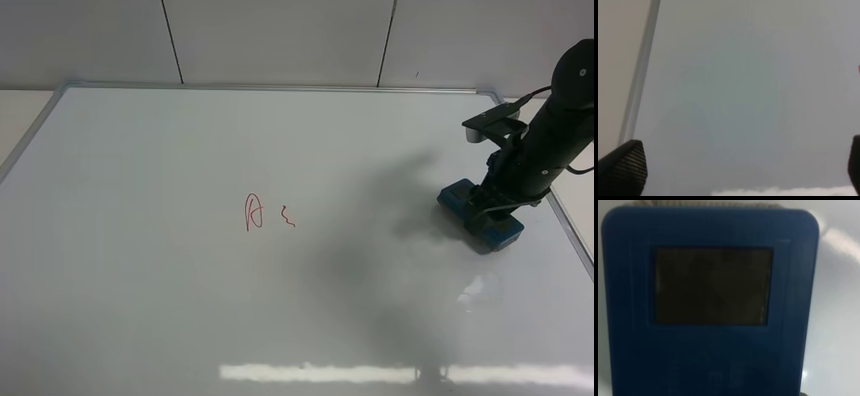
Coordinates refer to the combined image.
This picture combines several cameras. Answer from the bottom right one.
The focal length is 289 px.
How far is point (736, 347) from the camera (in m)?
0.087
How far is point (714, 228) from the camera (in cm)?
7.9
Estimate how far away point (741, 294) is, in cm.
8.3
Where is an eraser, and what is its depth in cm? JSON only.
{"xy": [708, 345], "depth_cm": 8.7}
